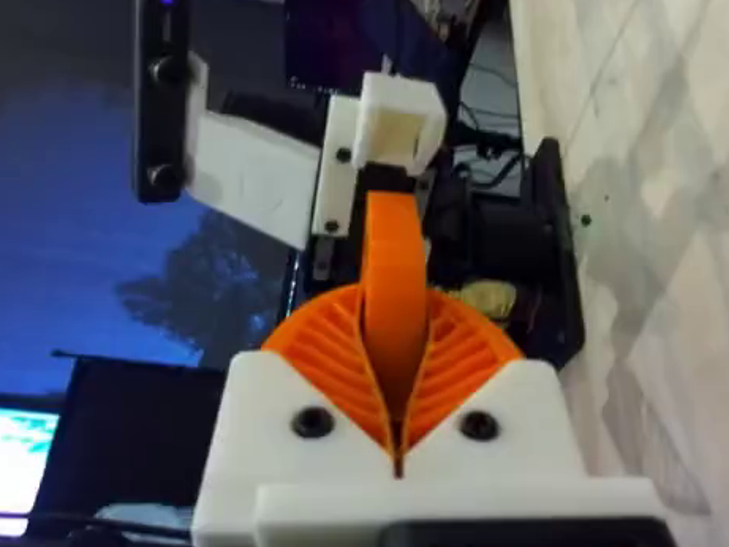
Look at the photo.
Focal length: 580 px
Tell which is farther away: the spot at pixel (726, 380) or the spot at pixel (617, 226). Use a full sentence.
In terms of distance to the camera, between the spot at pixel (726, 380) and the spot at pixel (617, 226) the larger belongs to the spot at pixel (617, 226).
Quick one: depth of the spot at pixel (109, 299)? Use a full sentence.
The distance between the lens and the spot at pixel (109, 299) is 229.3 centimeters.
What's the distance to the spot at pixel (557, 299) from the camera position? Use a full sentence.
The camera sees the spot at pixel (557, 299) at a depth of 42.8 centimeters.
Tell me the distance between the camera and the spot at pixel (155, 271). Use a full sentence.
The camera depth at the spot at pixel (155, 271) is 235.0 centimeters.
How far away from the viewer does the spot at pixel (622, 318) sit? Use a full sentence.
The camera's distance to the spot at pixel (622, 318) comes out to 35.2 centimeters.
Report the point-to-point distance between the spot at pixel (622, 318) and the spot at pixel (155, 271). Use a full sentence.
A string stretched from the spot at pixel (622, 318) to the spot at pixel (155, 271) would measure 223.2 centimeters.
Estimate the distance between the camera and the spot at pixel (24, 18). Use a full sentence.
The spot at pixel (24, 18) lies at roughly 259.6 centimeters from the camera.
